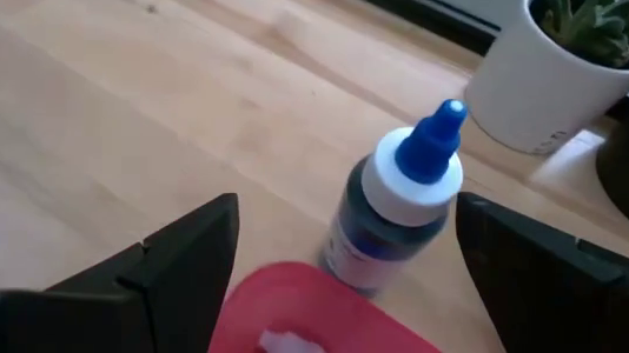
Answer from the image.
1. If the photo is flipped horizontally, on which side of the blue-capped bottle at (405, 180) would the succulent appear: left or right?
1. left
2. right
1
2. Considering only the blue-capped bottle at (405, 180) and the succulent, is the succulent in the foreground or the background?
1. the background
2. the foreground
1
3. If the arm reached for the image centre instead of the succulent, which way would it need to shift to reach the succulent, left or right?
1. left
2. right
2
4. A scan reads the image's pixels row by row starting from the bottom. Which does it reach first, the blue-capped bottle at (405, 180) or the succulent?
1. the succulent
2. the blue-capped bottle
2
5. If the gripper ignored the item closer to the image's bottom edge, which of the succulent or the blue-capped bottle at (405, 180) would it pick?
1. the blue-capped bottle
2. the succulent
2
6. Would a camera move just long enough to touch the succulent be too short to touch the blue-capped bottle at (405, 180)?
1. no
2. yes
1
